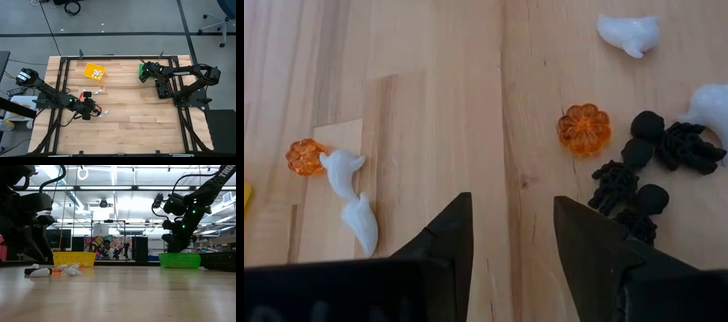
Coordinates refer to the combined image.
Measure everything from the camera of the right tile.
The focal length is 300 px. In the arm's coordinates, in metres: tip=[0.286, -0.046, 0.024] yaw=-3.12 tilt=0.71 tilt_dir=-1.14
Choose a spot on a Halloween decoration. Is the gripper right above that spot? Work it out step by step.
Halloween decoration: pixel (638, 157)
Spot straight below the gripper: (545, 219)
Offset right in the picture ≈ 0.041 m
Offset up in the picture ≈ 0.022 m
Picture right, in the arm's axes = (cos(yaw), sin(yaw)) = (cos(-3.12), sin(-3.12)) = (-1.000, -0.022)
Picture up, in the arm's axes = (-sin(yaw), cos(yaw)) = (0.022, -1.000)
Move = offset right × picture right + offset up × picture up = 0.041 × (-1.000, -0.022) + 0.022 × (0.022, -1.000) = (-0.041, -0.023) m
Goal = tip + move = (0.286, -0.046) + (-0.041, -0.023) = (0.245, -0.069) m
Distance to move = √((-0.041)² + (-0.023)²) = 0.047 m
Lined up (within 0.02 m)? 0.047 ≥ 0.02, so no
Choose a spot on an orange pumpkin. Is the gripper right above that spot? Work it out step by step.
Orange pumpkin: pixel (584, 129)
Spot straight below the gripper: (545, 219)
Offset right in the picture ≈ 0.021 m
Offset up in the picture ≈ 0.037 m
Picture right, in the arm's axes = (cos(yaw), sin(yaw)) = (cos(-3.12), sin(-3.12)) = (-1.000, -0.022)
Picture up, in the arm's axes = (-sin(yaw), cos(yaw)) = (0.022, -1.000)
Move = offset right × picture right + offset up × picture up = 0.021 × (-1.000, -0.022) + 0.037 × (0.022, -1.000) = (-0.020, -0.037) m
Goal = tip + move = (0.286, -0.046) + (-0.020, -0.037) = (0.266, -0.083) m
Distance to move = √((-0.020)² + (-0.037)²) = 0.042 m
Lined up (within 0.02 m)? 0.042 ≥ 0.02, so no
